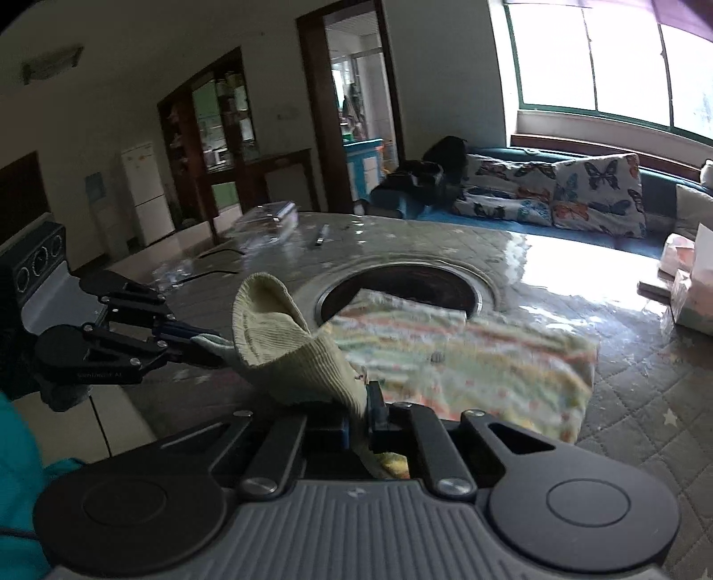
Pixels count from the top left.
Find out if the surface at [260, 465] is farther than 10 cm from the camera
no
